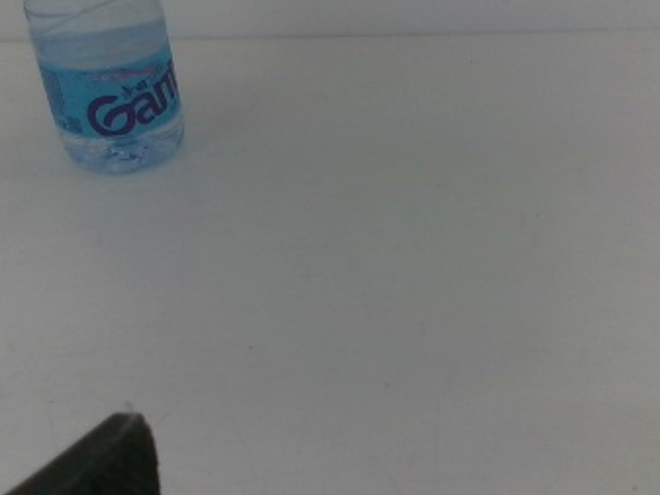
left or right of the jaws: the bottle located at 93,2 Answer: left
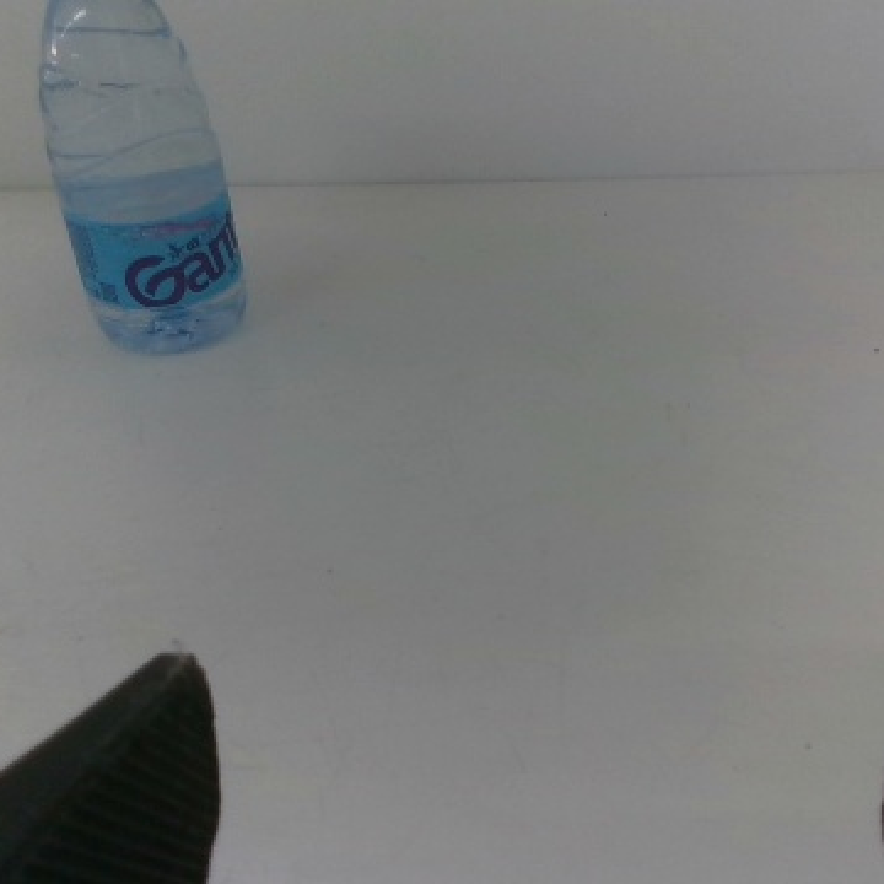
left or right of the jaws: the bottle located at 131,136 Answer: left
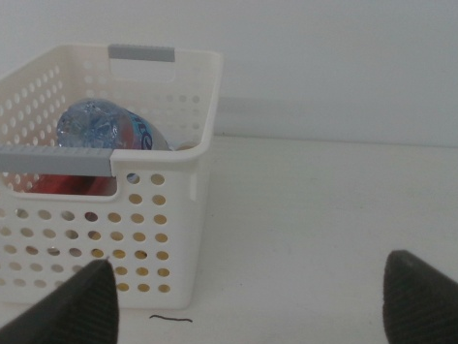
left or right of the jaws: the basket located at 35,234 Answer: left
